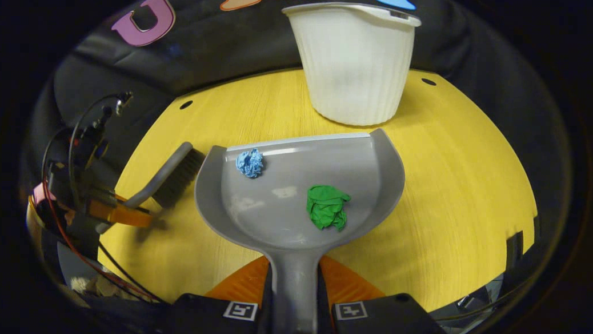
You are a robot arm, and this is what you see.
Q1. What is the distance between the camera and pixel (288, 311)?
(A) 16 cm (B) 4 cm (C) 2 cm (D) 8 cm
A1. D

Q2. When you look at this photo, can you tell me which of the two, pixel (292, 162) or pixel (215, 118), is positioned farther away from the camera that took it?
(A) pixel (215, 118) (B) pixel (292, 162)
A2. A

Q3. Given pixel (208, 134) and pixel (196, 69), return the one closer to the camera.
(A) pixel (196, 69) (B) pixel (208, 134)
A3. B

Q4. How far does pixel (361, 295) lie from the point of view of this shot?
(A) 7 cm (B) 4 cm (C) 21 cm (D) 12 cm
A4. A

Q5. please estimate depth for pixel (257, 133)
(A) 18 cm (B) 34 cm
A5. B

